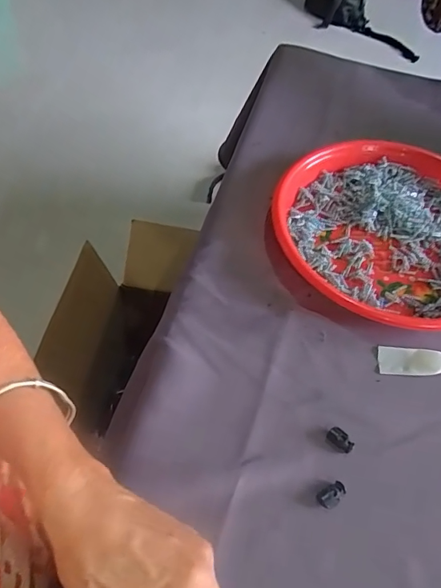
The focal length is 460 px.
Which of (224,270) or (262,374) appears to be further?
(224,270)

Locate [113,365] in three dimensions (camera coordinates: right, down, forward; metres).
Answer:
(-0.190, 0.130, 0.809)

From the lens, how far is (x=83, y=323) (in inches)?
30.28

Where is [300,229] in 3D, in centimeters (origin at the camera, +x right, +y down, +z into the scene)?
(7.8, -6.1, 45.3)

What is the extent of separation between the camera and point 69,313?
74.7 centimetres

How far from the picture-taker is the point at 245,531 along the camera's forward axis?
0.956ft

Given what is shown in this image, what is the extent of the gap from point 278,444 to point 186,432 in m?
0.070

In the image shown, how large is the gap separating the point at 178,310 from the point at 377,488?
215 mm

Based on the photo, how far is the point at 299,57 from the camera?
0.677 meters

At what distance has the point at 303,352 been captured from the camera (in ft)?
1.246

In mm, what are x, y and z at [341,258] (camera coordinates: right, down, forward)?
(116, -33, 440)

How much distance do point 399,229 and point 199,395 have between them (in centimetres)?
26.4

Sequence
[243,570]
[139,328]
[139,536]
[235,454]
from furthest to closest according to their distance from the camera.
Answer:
[139,328] → [235,454] → [243,570] → [139,536]

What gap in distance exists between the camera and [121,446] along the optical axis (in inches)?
12.41

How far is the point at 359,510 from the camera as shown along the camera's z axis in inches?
12.00

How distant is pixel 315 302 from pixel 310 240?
2.55 inches

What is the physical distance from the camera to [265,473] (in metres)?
0.319

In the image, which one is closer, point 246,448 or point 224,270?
point 246,448

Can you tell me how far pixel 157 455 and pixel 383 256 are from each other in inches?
11.13

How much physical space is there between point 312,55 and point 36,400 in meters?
0.611

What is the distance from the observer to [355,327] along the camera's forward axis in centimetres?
39.3

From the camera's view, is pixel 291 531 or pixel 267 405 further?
pixel 267 405

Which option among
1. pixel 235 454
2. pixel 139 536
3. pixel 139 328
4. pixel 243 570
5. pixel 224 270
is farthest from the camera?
pixel 139 328
